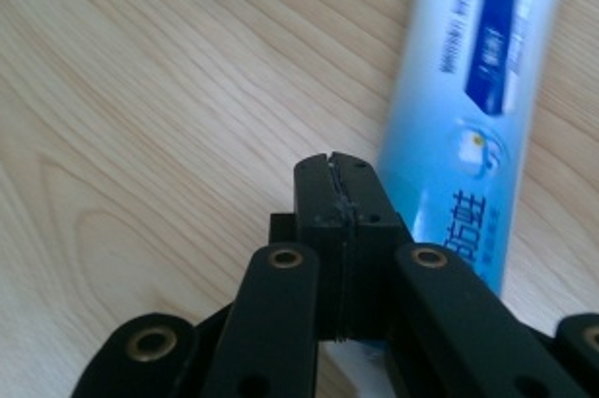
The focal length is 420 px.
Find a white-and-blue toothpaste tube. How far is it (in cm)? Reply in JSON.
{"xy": [450, 167], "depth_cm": 11.2}
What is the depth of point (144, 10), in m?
0.182
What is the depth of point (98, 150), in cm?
15.6
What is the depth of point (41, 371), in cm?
12.7
